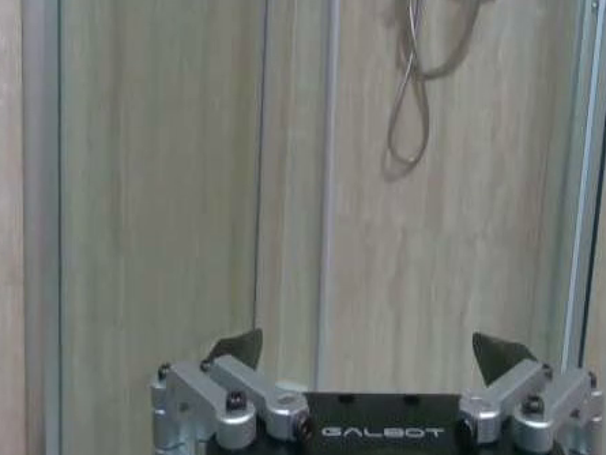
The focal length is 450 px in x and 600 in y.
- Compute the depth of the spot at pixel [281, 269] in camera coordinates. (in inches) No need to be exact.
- 59 in.
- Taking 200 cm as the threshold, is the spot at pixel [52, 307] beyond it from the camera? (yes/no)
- No.
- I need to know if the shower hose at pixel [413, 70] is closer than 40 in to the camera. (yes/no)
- No.
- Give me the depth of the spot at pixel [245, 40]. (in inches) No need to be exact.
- 46 in.
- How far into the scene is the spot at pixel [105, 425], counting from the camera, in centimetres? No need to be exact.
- 85 cm.
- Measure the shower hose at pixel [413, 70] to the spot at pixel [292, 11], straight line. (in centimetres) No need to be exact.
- 41 cm.
